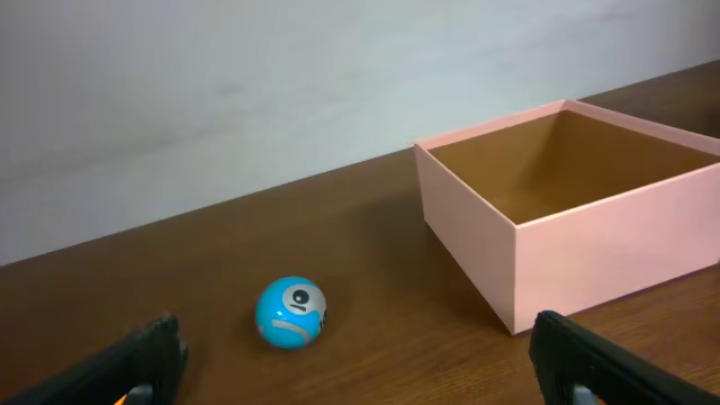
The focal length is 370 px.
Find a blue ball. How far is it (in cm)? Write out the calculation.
Location: (290, 304)
Edges: (290, 277), (290, 348)
Size in pixels = 348 - 277 = 71 px
True size ~ 5.6 cm
Distance = focal length * true size / size in pixels = 370 * 5.6 / 71 = 29.2 cm
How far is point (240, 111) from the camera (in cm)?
55.4
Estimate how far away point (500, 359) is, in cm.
26.8
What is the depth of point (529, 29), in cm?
60.1
